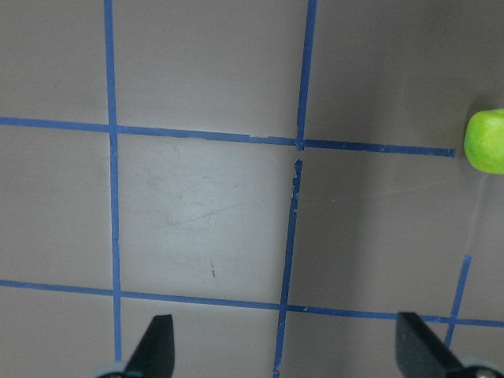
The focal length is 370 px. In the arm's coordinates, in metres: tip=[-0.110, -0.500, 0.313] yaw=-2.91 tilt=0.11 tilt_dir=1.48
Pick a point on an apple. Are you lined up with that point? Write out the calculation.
Apple: at (483, 142)
Where the gripper would land: (273, 181)
Gap right in the picture: about 0.231 m
Gap up in the picture: about 0.051 m
Picture right, in the arm's axes = (cos(yaw), sin(yaw)) = (cos(-2.91), sin(-2.91)) = (-0.973, -0.230)
Picture up, in the arm's axes = (-sin(yaw), cos(yaw)) = (0.230, -0.973)
Move = gap right * picture right + gap up * picture up = 0.231 * (-0.973, -0.230) + 0.051 * (0.230, -0.973) = (-0.213, -0.103) m
New position = tip + move = (-0.110, -0.500) + (-0.213, -0.103) = (-0.323, -0.603) m
Length of the move = sqrt((-0.213)^2 + (-0.103)^2) = 0.237 m
Lined up (within 0.02 m)? 0.237 >= 0.02, so no
